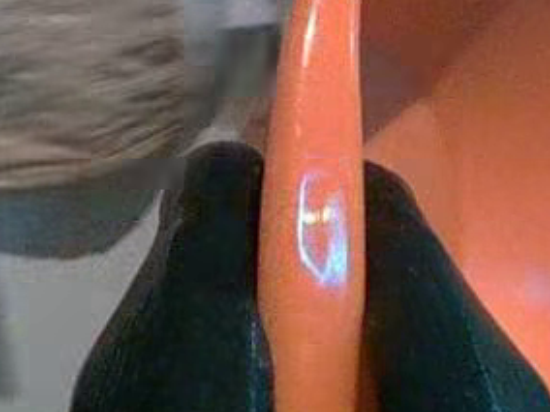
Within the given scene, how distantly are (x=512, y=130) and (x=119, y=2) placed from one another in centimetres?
18.9

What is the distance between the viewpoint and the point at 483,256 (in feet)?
0.637

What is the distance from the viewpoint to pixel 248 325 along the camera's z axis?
0.062 meters

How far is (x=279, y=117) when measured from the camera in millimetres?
70

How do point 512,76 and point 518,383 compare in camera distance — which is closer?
point 518,383

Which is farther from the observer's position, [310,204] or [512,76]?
[512,76]

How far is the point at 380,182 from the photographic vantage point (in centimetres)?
7.7

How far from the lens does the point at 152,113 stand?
352mm

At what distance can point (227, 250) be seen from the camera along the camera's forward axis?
0.068 meters

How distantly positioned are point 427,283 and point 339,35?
0.078 feet

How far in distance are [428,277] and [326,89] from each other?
19mm

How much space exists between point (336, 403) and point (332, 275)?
10 mm

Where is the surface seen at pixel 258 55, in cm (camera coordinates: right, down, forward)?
(-0.8, -7.0, 36.1)

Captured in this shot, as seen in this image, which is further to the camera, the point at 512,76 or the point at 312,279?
the point at 512,76

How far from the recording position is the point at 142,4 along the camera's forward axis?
32.4 centimetres

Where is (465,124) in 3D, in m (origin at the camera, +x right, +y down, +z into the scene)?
(0.045, -0.020, 0.189)

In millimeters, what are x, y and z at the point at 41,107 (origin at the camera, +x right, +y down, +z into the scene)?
(-101, -43, 332)

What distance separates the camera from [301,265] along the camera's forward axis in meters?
0.066

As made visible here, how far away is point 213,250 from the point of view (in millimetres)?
68
